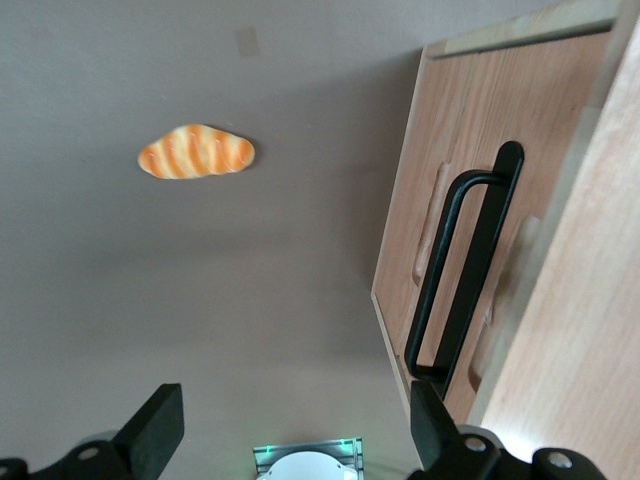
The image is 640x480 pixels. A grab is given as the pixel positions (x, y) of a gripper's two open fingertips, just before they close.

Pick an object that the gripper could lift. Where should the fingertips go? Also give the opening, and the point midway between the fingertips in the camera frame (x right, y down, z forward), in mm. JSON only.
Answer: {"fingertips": [[191, 115], [205, 181]], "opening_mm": 81, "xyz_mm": [-155, -119, 481]}

